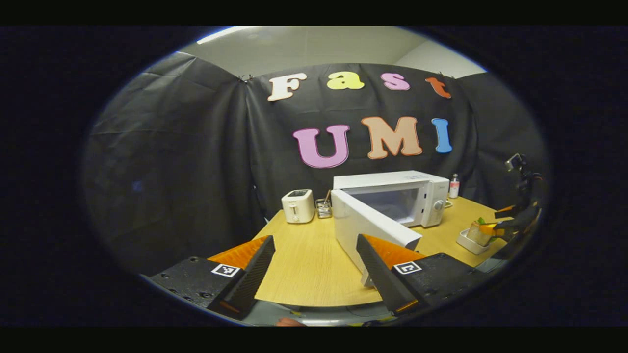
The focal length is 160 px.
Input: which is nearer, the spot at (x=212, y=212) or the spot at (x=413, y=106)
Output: spot at (x=212, y=212)
